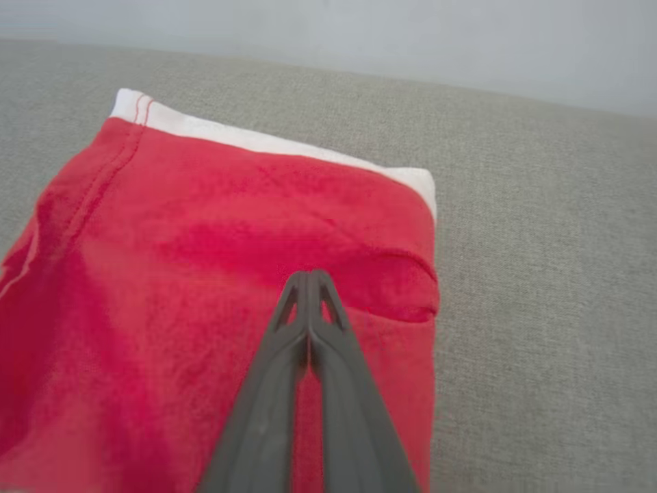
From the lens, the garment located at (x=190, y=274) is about 0.125 meters away.
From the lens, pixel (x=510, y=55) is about 0.379 meters away.
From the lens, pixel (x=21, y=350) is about 0.112 meters away.
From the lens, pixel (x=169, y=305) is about 0.119 meters away.
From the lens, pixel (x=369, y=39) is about 0.397 meters away.
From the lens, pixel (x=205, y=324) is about 0.116 meters away.
